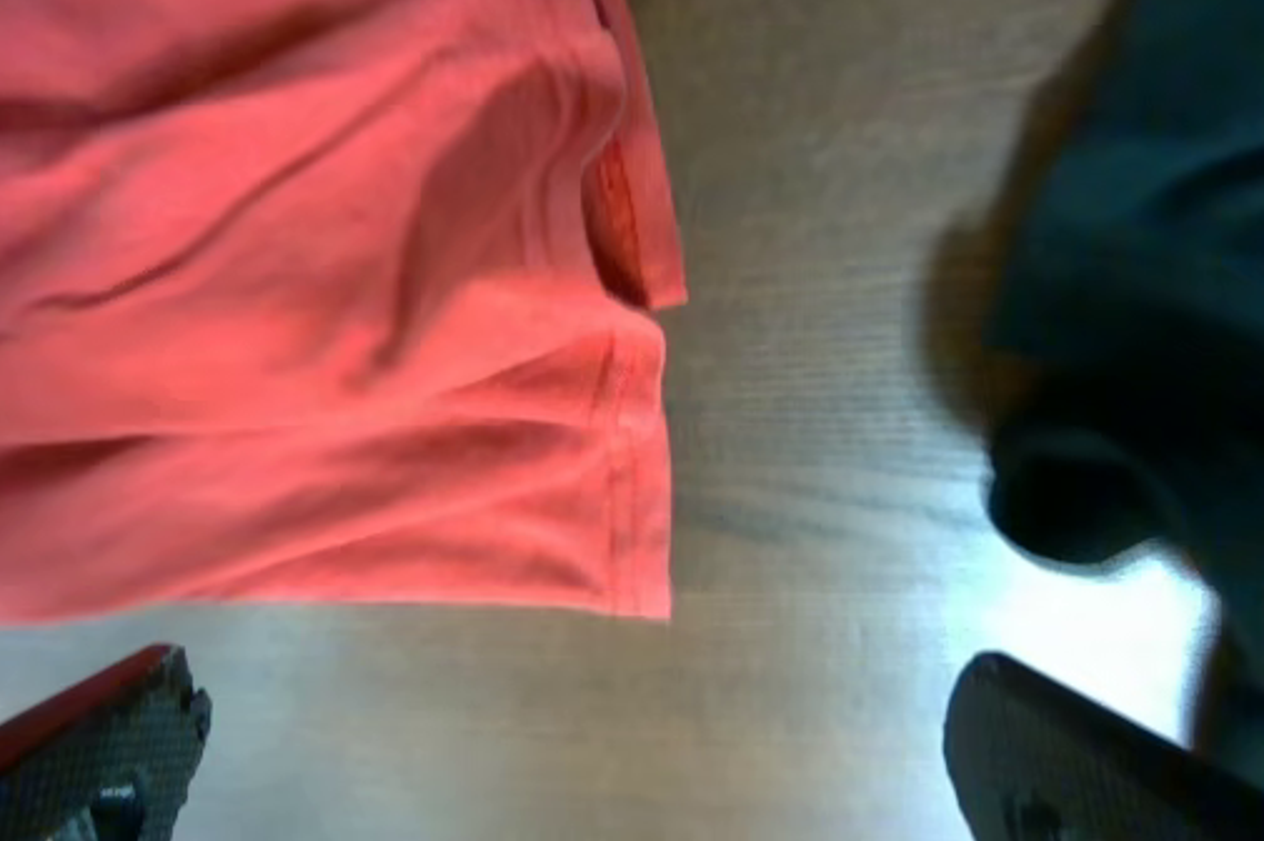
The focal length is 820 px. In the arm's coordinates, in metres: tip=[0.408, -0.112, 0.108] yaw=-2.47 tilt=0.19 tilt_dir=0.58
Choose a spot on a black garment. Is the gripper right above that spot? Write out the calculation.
Black garment: at (1190, 306)
Spot straight below the gripper: (653, 393)
Offset right in the picture: about 0.100 m
Offset up in the picture: about 0.025 m
Picture right, in the arm's axes = (cos(yaw), sin(yaw)) = (cos(-2.47), sin(-2.47)) = (-0.783, -0.622)
Picture up, in the arm's axes = (-sin(yaw), cos(yaw)) = (0.622, -0.783)
Move = offset right * picture right + offset up * picture up = 0.100 * (-0.783, -0.622) + 0.025 * (0.622, -0.783) = (-0.063, -0.082) m
Goal = tip + move = (0.408, -0.112) + (-0.063, -0.082) = (0.345, -0.194) m
Distance to move = sqrt((-0.063)^2 + (-0.082)^2) = 0.103 m
Lined up (within 0.02 m)? 0.103 >= 0.02, so no
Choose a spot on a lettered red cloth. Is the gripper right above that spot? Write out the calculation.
Lettered red cloth: at (234, 249)
Spot straight below the gripper: (653, 393)
Offset right in the picture: about -0.094 m
Offset up in the picture: about 0.028 m
Picture right, in the arm's axes = (cos(yaw), sin(yaw)) = (cos(-2.47), sin(-2.47)) = (-0.783, -0.622)
Picture up, in the arm's axes = (-sin(yaw), cos(yaw)) = (0.622, -0.783)
Move = offset right * picture right + offset up * picture up = -0.094 * (-0.783, -0.622) + 0.028 * (0.622, -0.783) = (0.091, 0.037) m
Goal = tip + move = (0.408, -0.112) + (0.091, 0.037) = (0.499, -0.075) m
Distance to move = sqrt(0.091^2 + 0.037^2) = 0.098 m
Lined up (within 0.02 m)? 0.098 >= 0.02, so no
